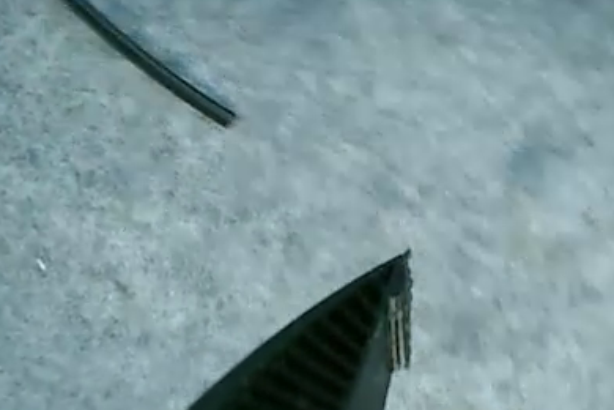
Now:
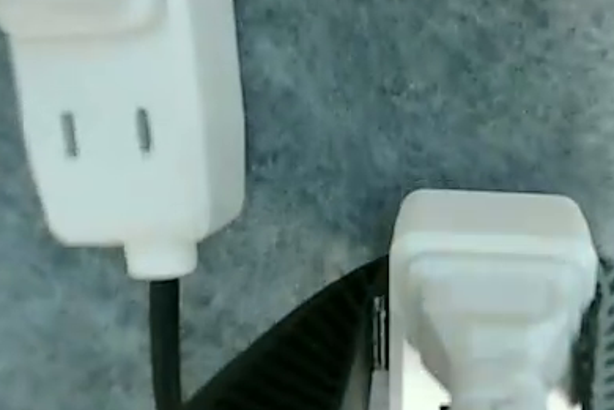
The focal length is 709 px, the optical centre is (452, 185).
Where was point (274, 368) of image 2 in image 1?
on the gripper
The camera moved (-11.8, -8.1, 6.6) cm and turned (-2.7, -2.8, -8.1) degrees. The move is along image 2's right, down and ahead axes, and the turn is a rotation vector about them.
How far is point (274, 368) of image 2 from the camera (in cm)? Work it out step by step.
Match in image 1: it moves with the camera, so can't triangulate
Depth ≈ 10.0 cm
